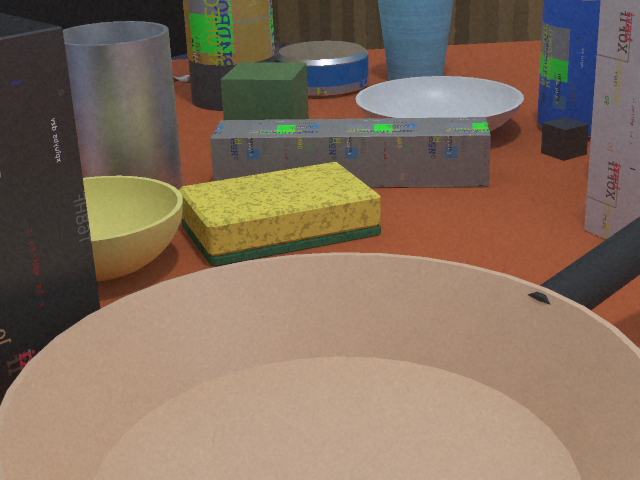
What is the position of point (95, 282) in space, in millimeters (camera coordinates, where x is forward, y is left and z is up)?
(458, 101, -19)

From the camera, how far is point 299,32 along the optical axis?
171.37 inches

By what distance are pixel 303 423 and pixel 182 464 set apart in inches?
2.12

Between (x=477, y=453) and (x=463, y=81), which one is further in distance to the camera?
(x=463, y=81)

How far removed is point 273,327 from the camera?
0.472 metres

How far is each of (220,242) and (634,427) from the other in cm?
27.9

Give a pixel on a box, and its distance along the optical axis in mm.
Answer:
[360, 149], 678 mm

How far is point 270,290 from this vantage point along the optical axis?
0.475 metres

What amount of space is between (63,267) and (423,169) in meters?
0.303

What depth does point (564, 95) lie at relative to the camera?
757 mm

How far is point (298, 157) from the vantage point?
684 mm

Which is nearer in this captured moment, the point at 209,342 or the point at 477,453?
the point at 477,453

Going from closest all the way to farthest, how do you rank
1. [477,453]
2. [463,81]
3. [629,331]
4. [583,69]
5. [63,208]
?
[477,453] → [63,208] → [629,331] → [583,69] → [463,81]

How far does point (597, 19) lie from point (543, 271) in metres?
0.253

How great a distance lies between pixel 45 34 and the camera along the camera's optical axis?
0.409m

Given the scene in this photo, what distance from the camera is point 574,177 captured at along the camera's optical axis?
0.694 metres

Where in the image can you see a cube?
[265, 91]

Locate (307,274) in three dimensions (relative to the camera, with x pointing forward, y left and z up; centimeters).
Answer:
(47.8, 0.6, -1.6)

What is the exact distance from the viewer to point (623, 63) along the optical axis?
55.1cm
